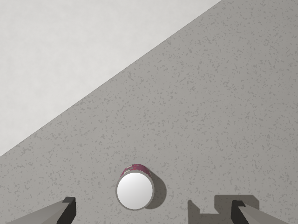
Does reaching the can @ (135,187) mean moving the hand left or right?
Left, as far as I can tell.
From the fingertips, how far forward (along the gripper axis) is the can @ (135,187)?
Close to 10.5 inches.
